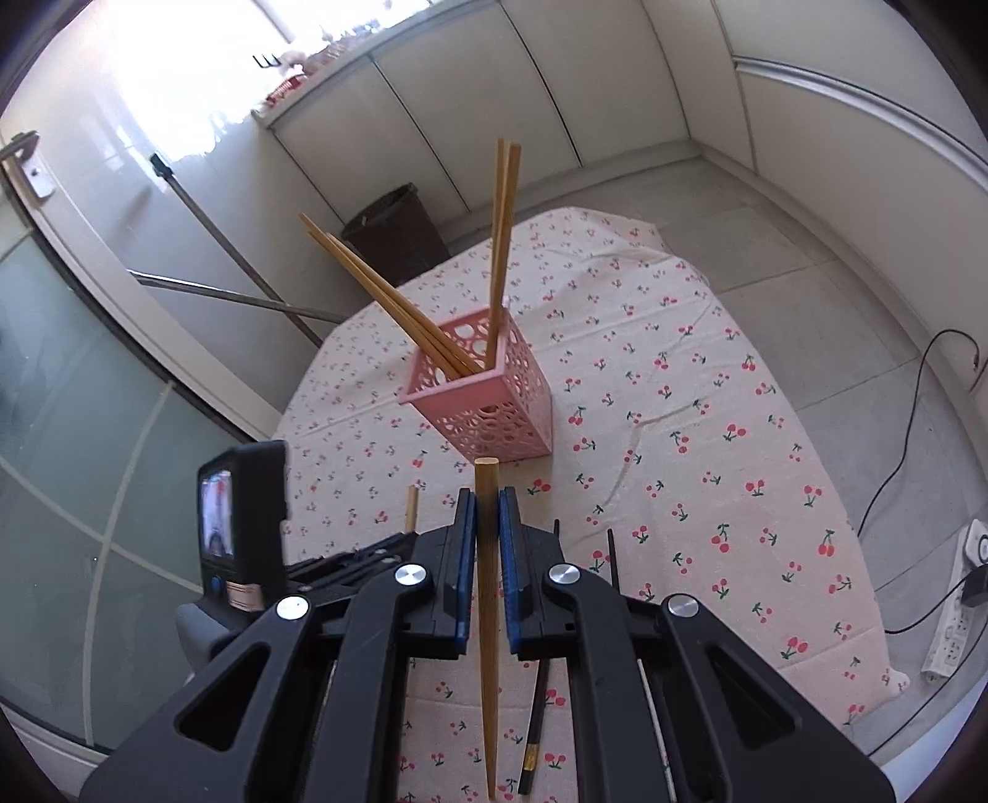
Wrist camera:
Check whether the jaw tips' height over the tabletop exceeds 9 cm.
yep
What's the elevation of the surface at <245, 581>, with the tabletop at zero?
16.9 cm
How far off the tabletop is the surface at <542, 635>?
17.7 cm
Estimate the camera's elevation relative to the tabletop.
24.9 cm
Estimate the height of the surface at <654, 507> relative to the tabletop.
0.0 cm
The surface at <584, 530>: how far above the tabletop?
0.0 cm
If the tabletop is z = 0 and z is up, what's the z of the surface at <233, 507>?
18.1 cm
